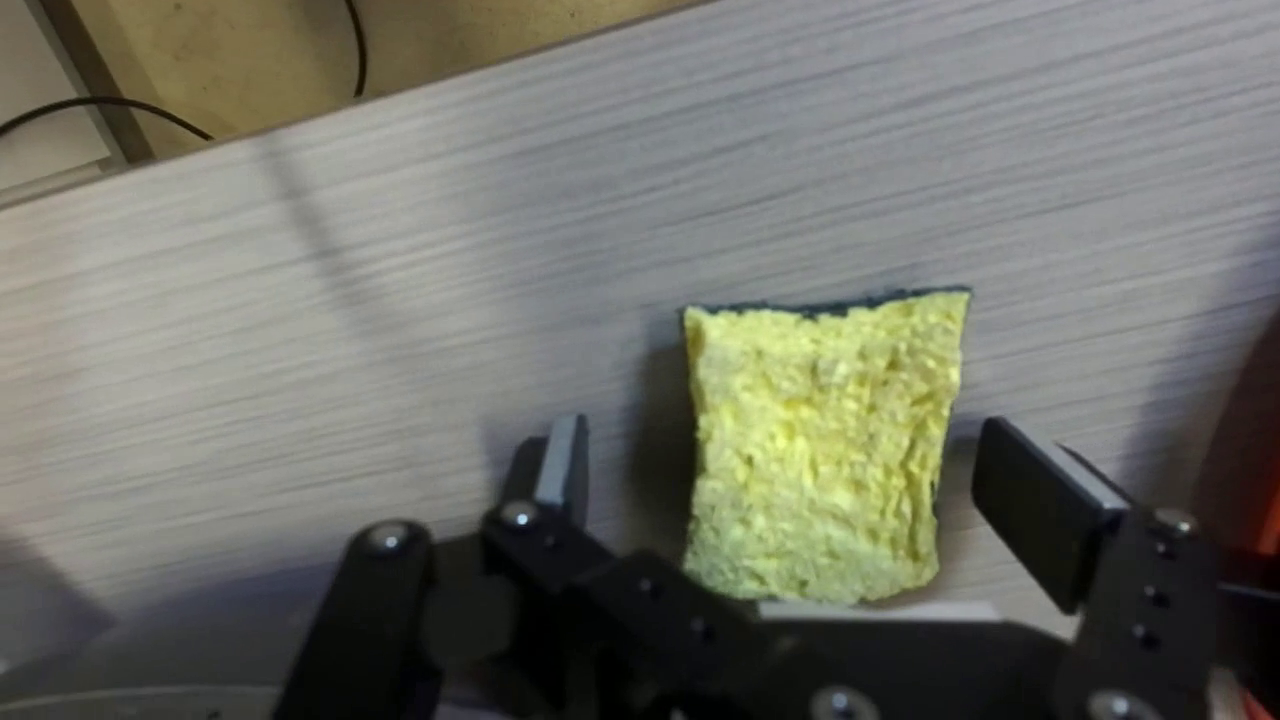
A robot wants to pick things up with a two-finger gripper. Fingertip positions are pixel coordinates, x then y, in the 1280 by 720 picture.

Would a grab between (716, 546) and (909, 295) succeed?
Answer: No

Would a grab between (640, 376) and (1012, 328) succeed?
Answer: Yes

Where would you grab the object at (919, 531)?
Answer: [[634, 432], [974, 432]]

